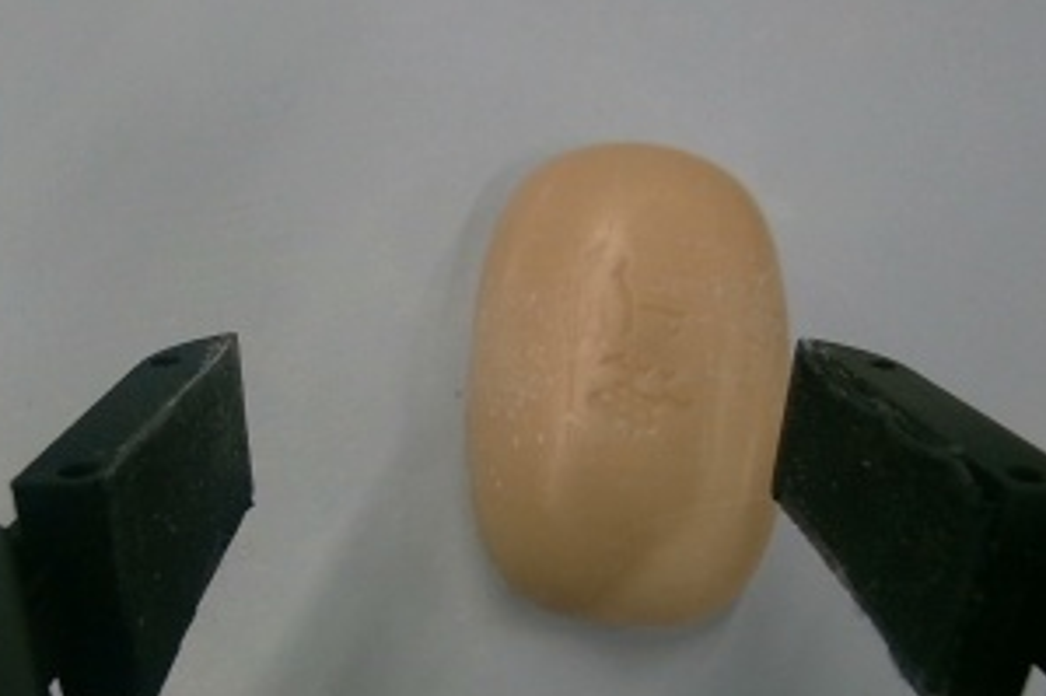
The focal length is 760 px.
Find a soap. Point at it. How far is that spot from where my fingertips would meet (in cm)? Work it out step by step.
Where the fingertips would meet: pixel (499, 369), depth ~ 10.8 cm
Soap: pixel (627, 382), depth ~ 13.3 cm
Ahead = object depth - fingertip depth = 13.3 - 10.8 = 2.5 cm
Right of the fingertips ~ 2.4 cm
Down from the fingertips ~ 0.1 cm
Total distance = sqrt(ahead**2 + right**2 + down**2) = sqrt(2.5**2 + 2.4**2 + 0.1**2) = 3.5 cm
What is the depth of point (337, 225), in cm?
16.8
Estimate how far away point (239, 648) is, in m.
0.147
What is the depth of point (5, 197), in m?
0.170
